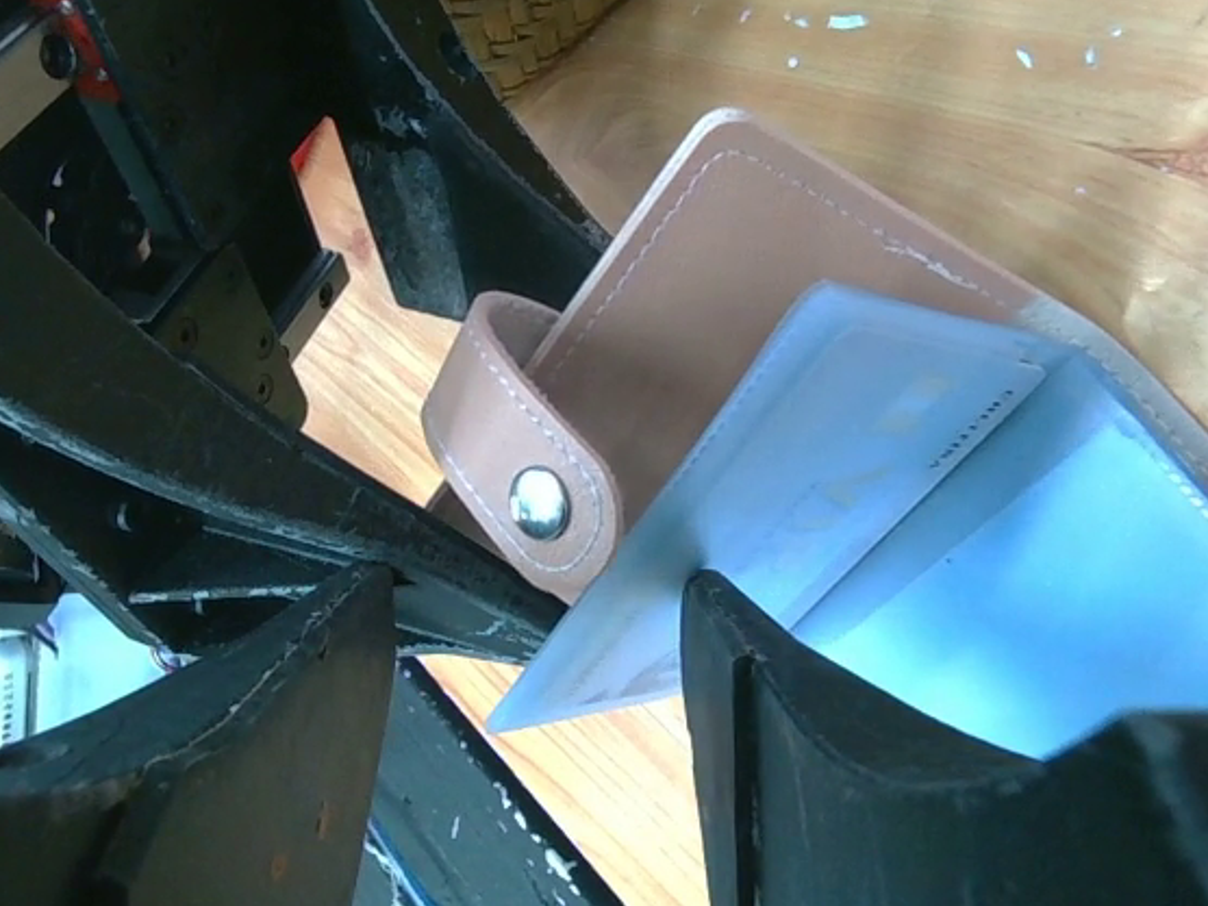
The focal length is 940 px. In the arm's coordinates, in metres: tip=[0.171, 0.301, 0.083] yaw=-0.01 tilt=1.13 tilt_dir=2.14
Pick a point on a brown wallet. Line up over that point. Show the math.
Brown wallet: at (624, 411)
Going straight down, the gripper lands at: (535, 579)
Gap right in the image ≈ 0.017 m
Gap up in the image ≈ 0.026 m
Image right, in the arm's axes = (cos(yaw), sin(yaw)) = (cos(-0.01), sin(-0.01)) = (1.000, -0.010)
Image up, in the arm's axes = (-sin(yaw), cos(yaw)) = (0.010, 1.000)
Move = gap right × image right + gap up × image up = 0.017 × (1.000, -0.010) + 0.026 × (0.010, 1.000) = (0.017, 0.026) m
Target = tip + move = (0.171, 0.301) + (0.017, 0.026) = (0.188, 0.327) m
Length of the move = √(0.017² + 0.026²) = 0.031 m
Lined up before moving (within 0.02 m)? 0.031 ≥ 0.02, so no
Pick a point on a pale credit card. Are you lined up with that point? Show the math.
Pale credit card: at (878, 385)
Going straight down, the gripper lands at: (535, 579)
Gap right in the image ≈ 0.051 m
Gap up in the image ≈ 0.029 m
Image right, in the arm's axes = (cos(yaw), sin(yaw)) = (cos(-0.01), sin(-0.01)) = (1.000, -0.010)
Image up, in the arm's axes = (-sin(yaw), cos(yaw)) = (0.010, 1.000)
Move = gap right × image right + gap up × image up = 0.051 × (1.000, -0.010) + 0.029 × (0.010, 1.000) = (0.051, 0.028) m
Target = tip + move = (0.171, 0.301) + (0.051, 0.028) = (0.222, 0.329) m
Length of the move = √(0.051² + 0.028²) = 0.058 m
Lined up (within 0.02 m)? 0.058 ≥ 0.02, so no
